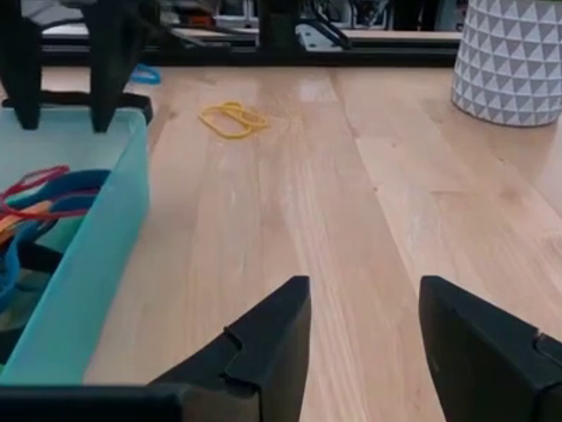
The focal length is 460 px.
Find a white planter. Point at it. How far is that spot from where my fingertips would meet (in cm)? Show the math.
Where the fingertips would meet: at (363, 293), depth ≈ 10.9 cm
White planter: at (527, 38), depth ≈ 43.3 cm
Ahead = object depth - fingertip depth = 43.3 - 10.9 = 32.4 cm
Right of the fingertips ≈ 18.9 cm
Down from the fingertips ≈ -18.8 cm
Straight-line distance = sqrt(ahead^2 + right^2 + down^2) = sqrt(32.4^2 + 18.9^2 + (-18.8)^2) = 42.0 cm
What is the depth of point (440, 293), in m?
0.09
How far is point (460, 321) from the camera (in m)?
0.08
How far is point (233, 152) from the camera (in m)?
0.42
